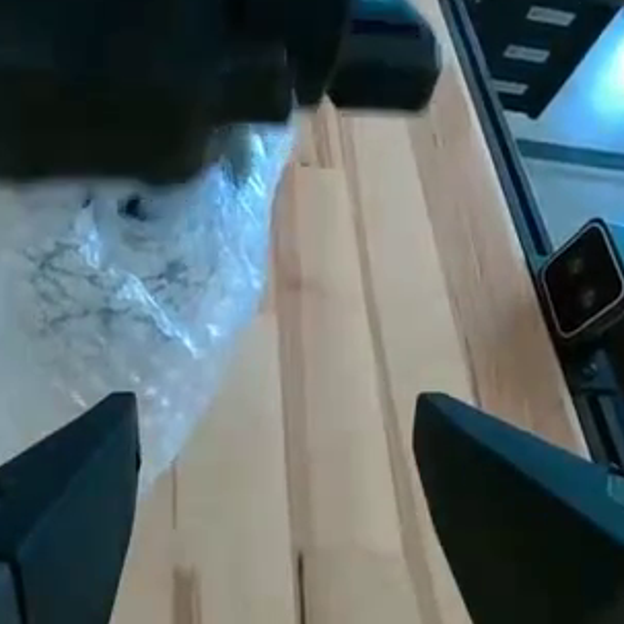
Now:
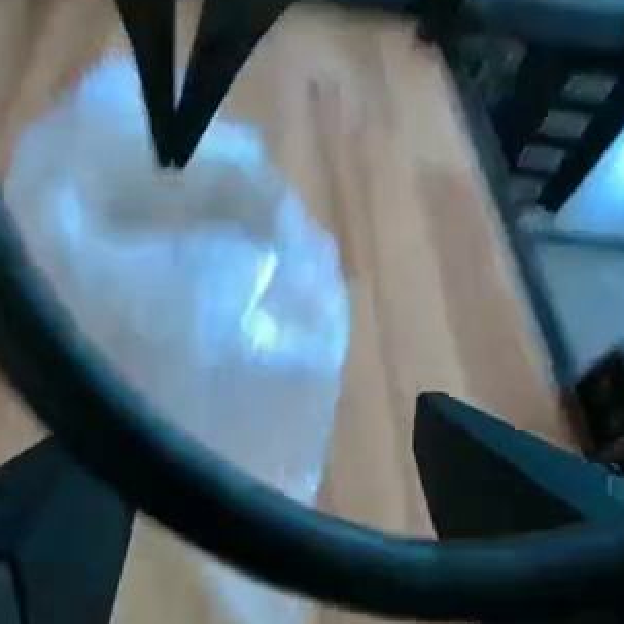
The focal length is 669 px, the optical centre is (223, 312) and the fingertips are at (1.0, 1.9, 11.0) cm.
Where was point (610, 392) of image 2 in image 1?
[582, 268]
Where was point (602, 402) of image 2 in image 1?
[573, 279]
